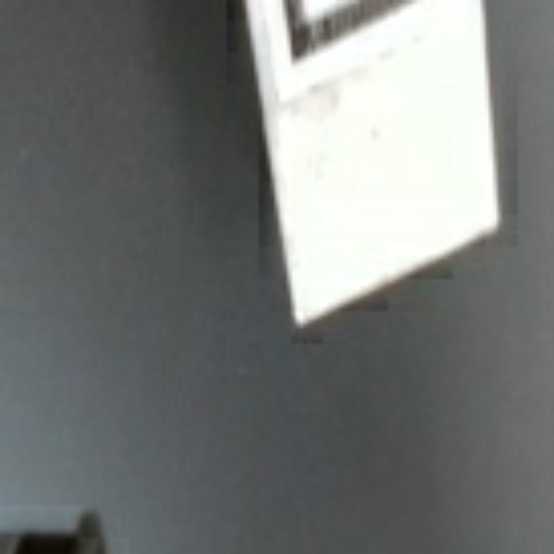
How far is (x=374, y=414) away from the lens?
5.21 inches

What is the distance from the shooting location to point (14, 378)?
12.4cm

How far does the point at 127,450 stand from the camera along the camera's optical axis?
129mm

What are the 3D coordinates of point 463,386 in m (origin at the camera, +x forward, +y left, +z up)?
(0.132, -0.039, -0.013)

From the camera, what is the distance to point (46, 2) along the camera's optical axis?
0.109m

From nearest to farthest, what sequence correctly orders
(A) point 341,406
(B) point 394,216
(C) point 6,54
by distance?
(B) point 394,216 < (C) point 6,54 < (A) point 341,406

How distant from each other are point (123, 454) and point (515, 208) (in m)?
0.083

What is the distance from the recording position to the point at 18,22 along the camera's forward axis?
0.110 metres

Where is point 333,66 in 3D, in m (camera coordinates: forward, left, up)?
(0.082, -0.007, 0.015)

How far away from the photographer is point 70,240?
0.119 metres

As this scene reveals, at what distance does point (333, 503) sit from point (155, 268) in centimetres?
4.7

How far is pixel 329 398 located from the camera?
0.428 ft

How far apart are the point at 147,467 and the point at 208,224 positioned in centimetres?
3.2

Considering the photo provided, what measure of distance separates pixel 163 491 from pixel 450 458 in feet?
0.198

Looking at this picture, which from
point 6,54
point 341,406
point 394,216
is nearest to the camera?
point 394,216

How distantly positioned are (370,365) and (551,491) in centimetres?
4.7

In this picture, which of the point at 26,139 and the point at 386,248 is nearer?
the point at 386,248

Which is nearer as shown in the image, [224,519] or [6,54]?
[6,54]

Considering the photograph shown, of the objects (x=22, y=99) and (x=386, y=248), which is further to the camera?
(x=22, y=99)

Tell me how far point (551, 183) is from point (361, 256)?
56 millimetres

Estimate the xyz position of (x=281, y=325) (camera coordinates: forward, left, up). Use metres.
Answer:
(0.126, -0.001, -0.005)

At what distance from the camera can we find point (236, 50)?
11.3 centimetres

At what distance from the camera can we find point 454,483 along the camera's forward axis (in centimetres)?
13.8
